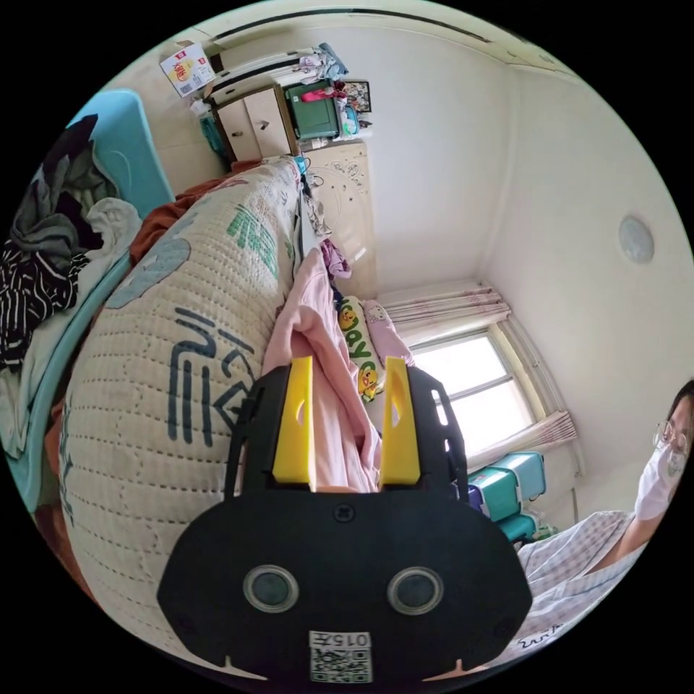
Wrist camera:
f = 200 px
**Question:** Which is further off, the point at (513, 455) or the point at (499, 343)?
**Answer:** The point at (499, 343) is farther.

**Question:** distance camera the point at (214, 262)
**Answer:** Roughly 0.4 feet.

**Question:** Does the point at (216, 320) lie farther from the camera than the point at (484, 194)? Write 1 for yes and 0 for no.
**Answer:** 0

